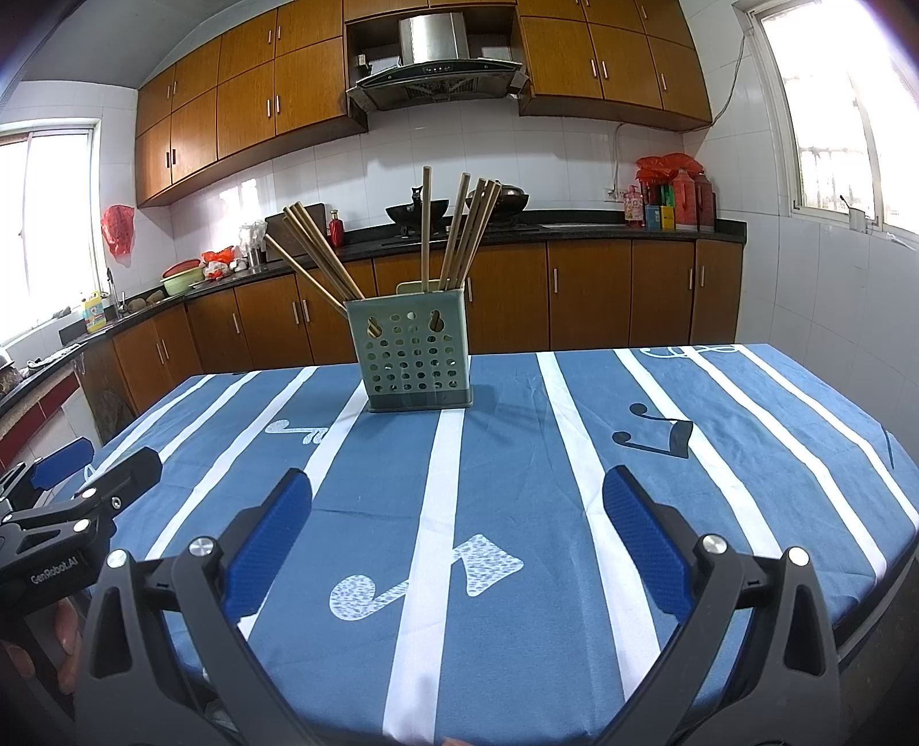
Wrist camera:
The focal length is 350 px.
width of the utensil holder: 12.8 centimeters
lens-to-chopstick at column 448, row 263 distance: 33.4 centimeters
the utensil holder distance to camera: 40.0 centimeters
